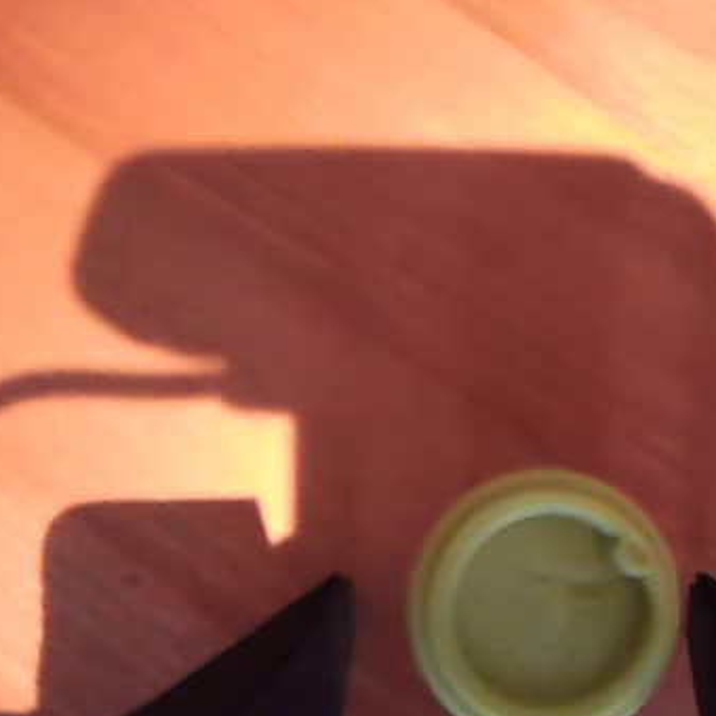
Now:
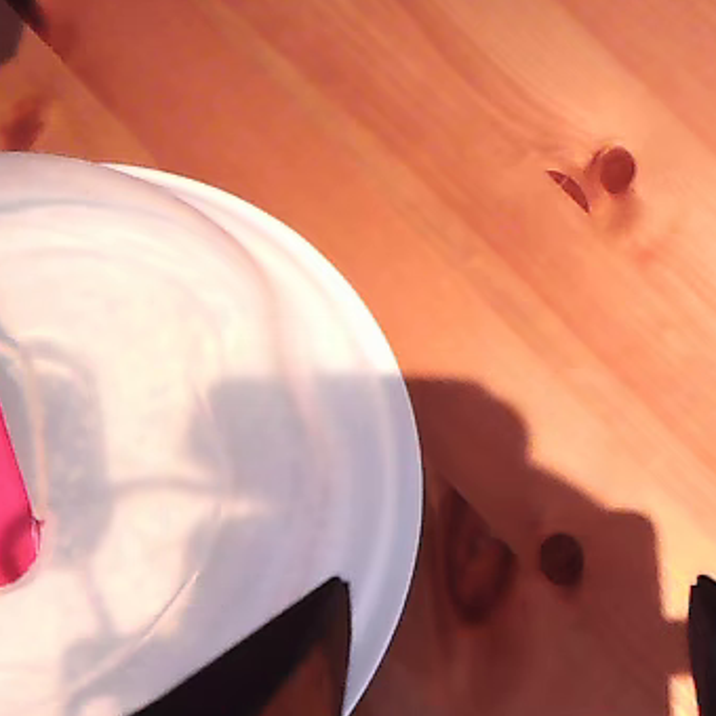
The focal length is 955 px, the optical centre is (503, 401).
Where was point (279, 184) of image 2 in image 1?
out of view
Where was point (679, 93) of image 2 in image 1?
out of view
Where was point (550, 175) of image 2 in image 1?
out of view
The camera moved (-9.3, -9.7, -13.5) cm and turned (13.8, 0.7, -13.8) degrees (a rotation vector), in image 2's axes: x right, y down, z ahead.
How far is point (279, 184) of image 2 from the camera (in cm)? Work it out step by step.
Match in image 1: out of view, so can't triangulate
Depth ≈ 31.1 cm
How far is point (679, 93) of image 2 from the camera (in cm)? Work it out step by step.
Match in image 1: out of view, so can't triangulate
Depth ≈ 33.0 cm
